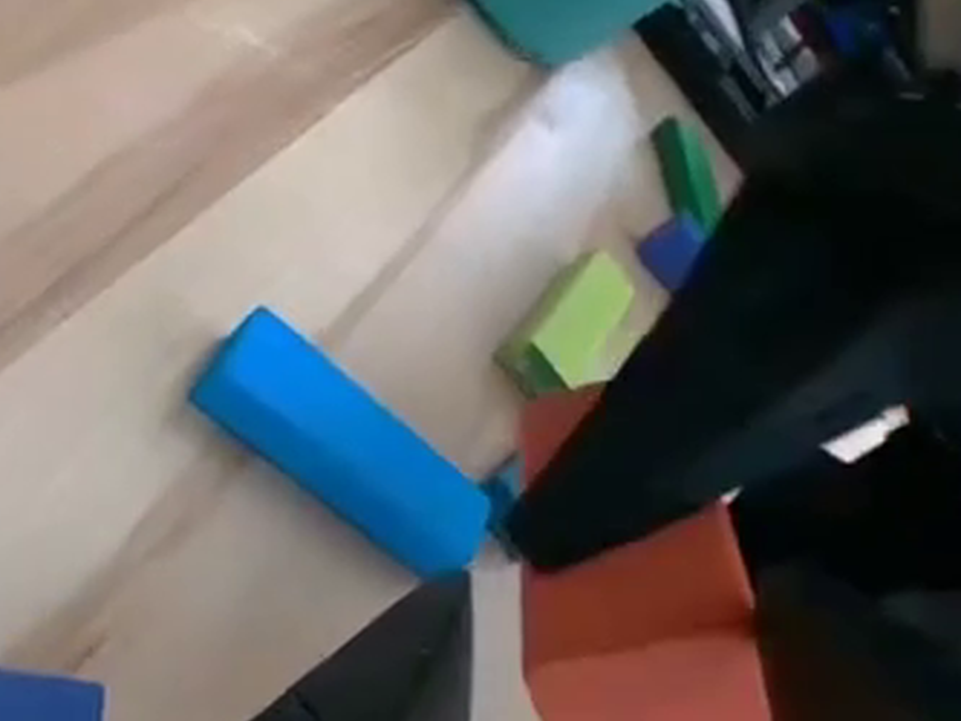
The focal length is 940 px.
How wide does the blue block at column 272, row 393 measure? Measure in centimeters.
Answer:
2.6 centimeters
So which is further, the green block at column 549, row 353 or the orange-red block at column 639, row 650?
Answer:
The green block
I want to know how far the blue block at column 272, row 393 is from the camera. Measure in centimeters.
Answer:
20.6 centimeters
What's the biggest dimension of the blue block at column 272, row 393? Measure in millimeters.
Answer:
77 millimeters
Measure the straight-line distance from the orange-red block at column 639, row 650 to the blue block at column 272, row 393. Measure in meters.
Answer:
0.119 meters
